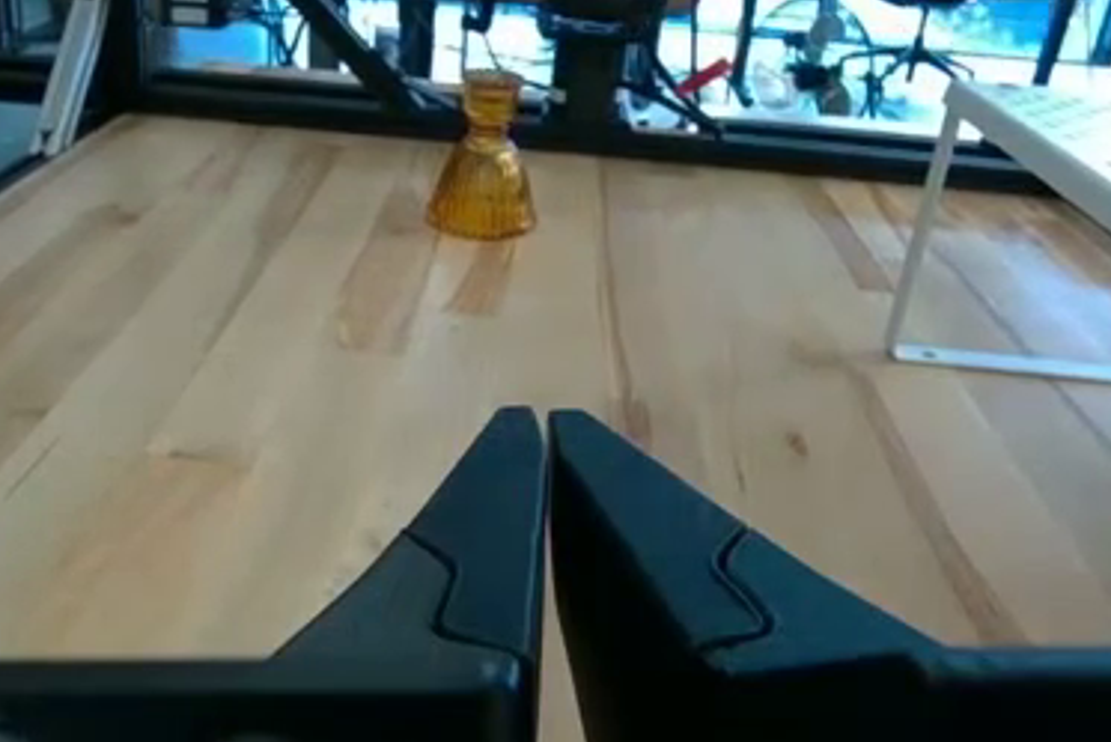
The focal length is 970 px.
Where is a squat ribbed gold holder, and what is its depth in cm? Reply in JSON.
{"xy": [481, 201], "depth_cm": 58.3}
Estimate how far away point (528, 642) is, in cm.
6.2
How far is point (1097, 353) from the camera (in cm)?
49.6
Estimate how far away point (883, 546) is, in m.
0.349
